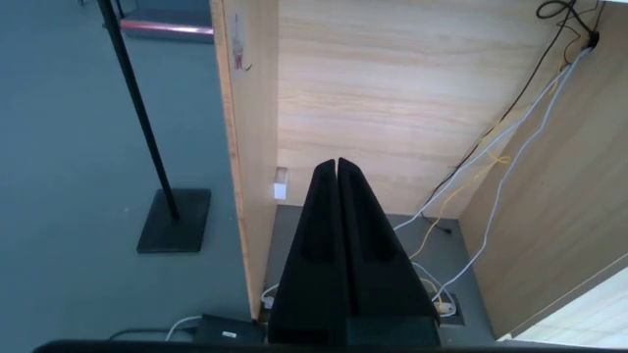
<question>How far is the spot at pixel <40, 309> from me, looking through this camera in m? No need to be exact. Answer in a sentence.</question>
<answer>It's about 1.00 metres away.</answer>
<question>Tell me the distance between the camera and the spot at pixel <196, 312>. (Unit: m) No need to be exact. Answer in a sentence.</question>
<answer>That's 1.02 metres.</answer>
<question>What's the distance to the spot at pixel <557, 326> from the camera position in m? No need to be exact. Answer in a sentence.</question>
<answer>The depth is 0.88 metres.</answer>
<question>How far is the spot at pixel <557, 326> located from the spot at pixel <105, 203> in m? No need to be exact. Tell me briefly.</question>
<answer>Best guess: 1.49 metres.</answer>
<question>How far is the spot at pixel <40, 309> away from the spot at pixel <144, 184> in m? No need to be exact. Tell me briefly.</question>
<answer>0.50 metres or so.</answer>
<question>2 metres — is the spot at pixel <27, 287> closer than that to the camera?</question>
<answer>Yes</answer>
